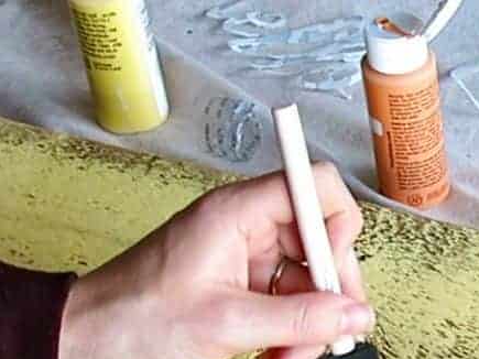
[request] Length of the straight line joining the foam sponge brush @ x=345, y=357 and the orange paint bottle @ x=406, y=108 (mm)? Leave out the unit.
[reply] 188
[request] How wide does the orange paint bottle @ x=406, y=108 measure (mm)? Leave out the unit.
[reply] 36
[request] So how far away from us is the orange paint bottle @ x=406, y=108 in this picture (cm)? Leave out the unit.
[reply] 99.1
